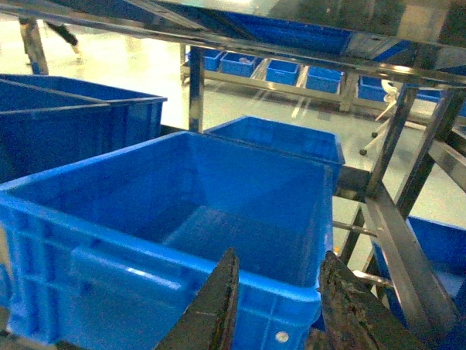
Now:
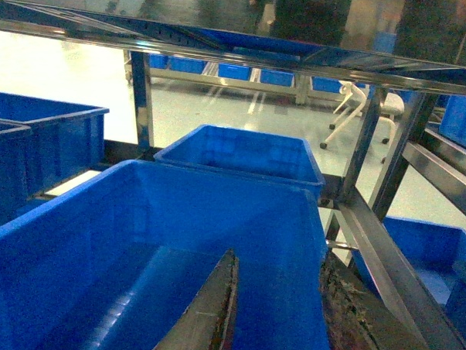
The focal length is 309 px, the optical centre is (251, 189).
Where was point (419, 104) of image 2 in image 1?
[446, 102]
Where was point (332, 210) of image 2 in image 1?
[359, 203]
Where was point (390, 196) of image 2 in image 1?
[415, 194]
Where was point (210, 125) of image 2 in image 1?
[252, 117]
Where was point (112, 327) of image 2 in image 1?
hidden
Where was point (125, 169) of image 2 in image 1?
[180, 137]
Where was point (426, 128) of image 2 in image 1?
[453, 128]
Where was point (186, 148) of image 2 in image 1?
[229, 132]
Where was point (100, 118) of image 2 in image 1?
[159, 105]
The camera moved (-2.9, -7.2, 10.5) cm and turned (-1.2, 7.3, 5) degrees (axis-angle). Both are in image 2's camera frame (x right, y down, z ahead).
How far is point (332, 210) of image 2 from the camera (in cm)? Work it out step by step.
Same point in image 1: (359, 203)
Lens distortion: small
Corrected for the turn = (359, 203) rotated by (1.2, -7.3, -5) degrees = (317, 189)
Shift in y = 189 - 210 = -21 px
Pixels from centre = 189 - 189 = 0 px
Depth = (focal length · move down - pixels from centre · move ahead) / shift = (309 · (-7.2) - 0 · 10.5) / (-21) = (-2224.8 - 0) / (-21) = -2224.8 / (-21) = 105.9 cm
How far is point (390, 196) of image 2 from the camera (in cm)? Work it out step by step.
Same point in image 1: (415, 194)
Lens distortion: small
Corrected for the turn = (415, 194) rotated by (1.2, -7.3, -5) degrees = (367, 176)
Shift in x = 367 - 390 = -23 px
Pixels from centre = 367 - 251 = 116 px
Depth = (focal length · move right - pixels from centre · move ahead) / shift = (309 · (-2.9) - 116 · 10.5) / (-23) = (-896.1 - 1218) / (-23) = -2114.1 / (-23) = 91.9 cm
